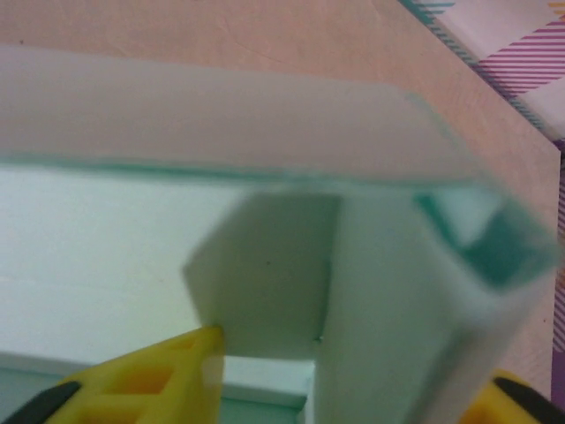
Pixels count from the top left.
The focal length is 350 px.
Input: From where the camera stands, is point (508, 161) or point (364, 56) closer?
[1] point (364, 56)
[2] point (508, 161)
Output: 1
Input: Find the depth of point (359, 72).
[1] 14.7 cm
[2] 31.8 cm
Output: 2
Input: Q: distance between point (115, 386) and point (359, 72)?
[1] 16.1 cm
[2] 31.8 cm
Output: 2
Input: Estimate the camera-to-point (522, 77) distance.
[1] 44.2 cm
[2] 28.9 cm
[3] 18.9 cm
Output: 1
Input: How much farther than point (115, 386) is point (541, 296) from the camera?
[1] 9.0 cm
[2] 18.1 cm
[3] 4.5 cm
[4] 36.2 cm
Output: 4
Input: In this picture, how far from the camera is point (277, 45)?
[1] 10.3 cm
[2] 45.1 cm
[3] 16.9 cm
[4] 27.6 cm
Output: 4
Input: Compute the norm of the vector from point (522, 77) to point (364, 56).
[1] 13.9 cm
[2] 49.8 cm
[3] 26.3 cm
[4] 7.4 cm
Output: 3
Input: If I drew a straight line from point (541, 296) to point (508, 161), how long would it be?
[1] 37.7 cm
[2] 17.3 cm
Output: 2
